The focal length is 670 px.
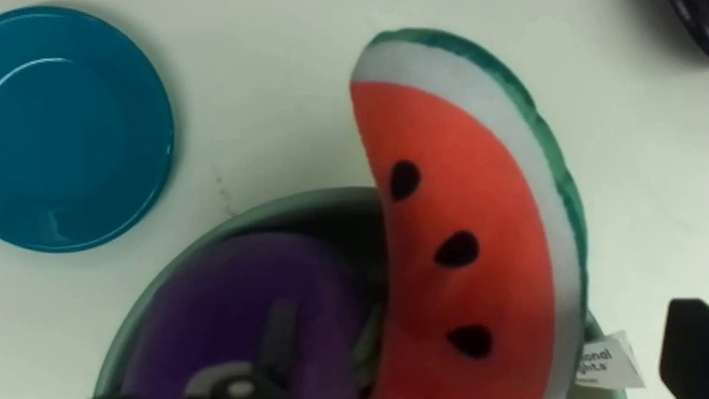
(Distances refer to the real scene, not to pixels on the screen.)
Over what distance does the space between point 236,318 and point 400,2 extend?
172 millimetres

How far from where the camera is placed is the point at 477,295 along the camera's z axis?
15.2 cm

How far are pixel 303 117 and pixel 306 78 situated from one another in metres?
0.017

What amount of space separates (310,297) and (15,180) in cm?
17.4

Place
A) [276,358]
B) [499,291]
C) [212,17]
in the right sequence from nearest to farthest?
1. [276,358]
2. [499,291]
3. [212,17]

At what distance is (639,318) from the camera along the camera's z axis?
0.957 feet

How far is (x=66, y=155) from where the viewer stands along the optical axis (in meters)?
0.281

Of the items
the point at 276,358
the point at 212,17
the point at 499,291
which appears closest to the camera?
the point at 276,358

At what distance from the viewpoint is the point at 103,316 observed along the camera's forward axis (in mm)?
285

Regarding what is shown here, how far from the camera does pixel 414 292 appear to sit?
0.160m

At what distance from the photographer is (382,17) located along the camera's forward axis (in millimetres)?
288

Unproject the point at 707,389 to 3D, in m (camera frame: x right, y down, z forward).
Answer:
(0.073, 0.039, 0.137)

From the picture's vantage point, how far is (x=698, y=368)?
0.141m

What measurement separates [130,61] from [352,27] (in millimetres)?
93

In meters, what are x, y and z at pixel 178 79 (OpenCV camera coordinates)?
(-0.074, -0.050, 0.285)

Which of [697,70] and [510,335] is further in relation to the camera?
[697,70]

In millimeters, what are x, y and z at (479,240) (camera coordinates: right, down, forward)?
(28, 9, 149)

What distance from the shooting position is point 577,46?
290 millimetres

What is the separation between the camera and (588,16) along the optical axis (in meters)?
0.290

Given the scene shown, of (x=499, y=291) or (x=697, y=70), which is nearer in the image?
(x=499, y=291)

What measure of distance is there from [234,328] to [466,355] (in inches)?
2.26

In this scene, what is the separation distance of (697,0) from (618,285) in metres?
0.119

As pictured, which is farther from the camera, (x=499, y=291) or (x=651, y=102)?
(x=651, y=102)
